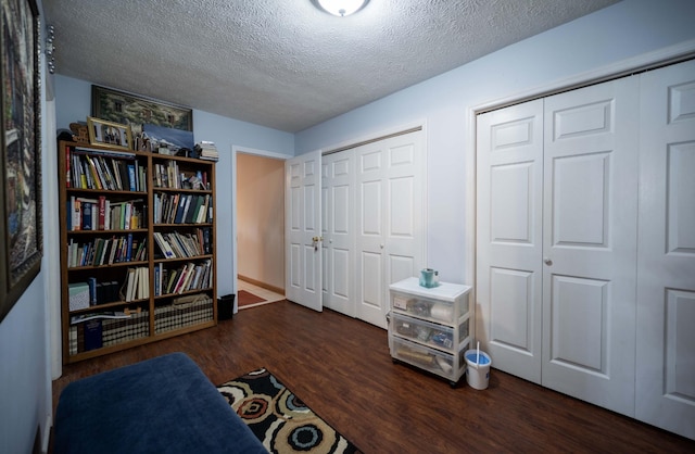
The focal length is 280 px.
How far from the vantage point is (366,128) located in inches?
122

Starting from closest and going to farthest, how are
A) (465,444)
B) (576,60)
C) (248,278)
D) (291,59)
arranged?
(465,444), (576,60), (291,59), (248,278)

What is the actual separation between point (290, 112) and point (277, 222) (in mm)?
1757

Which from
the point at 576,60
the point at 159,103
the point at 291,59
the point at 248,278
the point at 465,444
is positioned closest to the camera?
the point at 465,444

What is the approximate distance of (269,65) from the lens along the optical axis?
229 centimetres

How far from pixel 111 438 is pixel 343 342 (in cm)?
196

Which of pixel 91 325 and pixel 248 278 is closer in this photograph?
pixel 91 325

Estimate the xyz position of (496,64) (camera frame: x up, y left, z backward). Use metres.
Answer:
(1.25, -1.15, -2.12)

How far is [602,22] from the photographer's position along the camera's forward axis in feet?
5.55

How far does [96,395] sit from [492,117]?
2.86m

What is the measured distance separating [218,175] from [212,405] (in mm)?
2851

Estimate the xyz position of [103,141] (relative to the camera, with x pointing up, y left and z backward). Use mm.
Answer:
(756, 2162, -2441)

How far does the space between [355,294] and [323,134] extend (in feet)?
6.98

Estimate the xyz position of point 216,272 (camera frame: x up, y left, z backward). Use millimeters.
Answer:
(-509, 1477, -3107)

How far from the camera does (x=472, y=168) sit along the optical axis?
2.25 meters

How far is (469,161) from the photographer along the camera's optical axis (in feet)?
7.41

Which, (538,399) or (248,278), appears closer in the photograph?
(538,399)

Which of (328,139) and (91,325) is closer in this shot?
(91,325)

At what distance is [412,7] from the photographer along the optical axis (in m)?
1.66

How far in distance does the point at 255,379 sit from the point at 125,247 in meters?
1.73

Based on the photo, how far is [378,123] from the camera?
298 cm

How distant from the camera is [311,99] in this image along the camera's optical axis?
2.95 metres

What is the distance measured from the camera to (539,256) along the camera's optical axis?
198 cm
